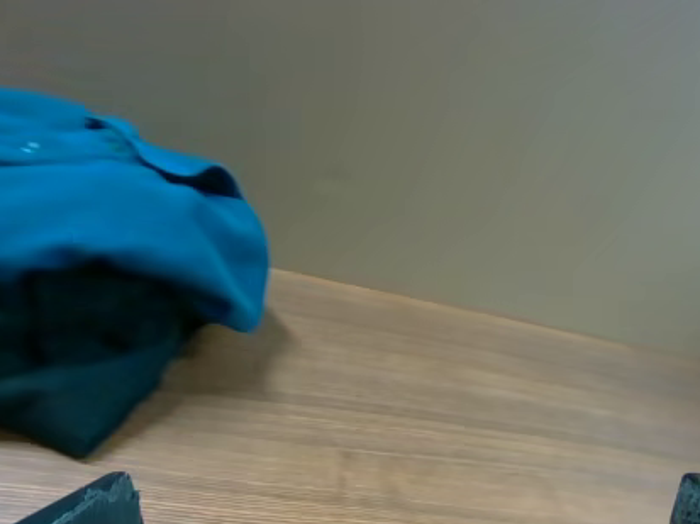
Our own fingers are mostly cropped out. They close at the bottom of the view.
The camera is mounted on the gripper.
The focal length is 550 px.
Input: What advance is still needed to bring the fingertips level with the black garment located at (39, 353)?
Output: Approximately 8.2 inches
Input: how far ahead of the gripper tips is the dull-blue garment located at (21, 178) along its axis
Output: Approximately 10.3 inches
Input: Left of the end effector or right of it, where's the dull-blue garment located at (21, 178)?
Output: Left
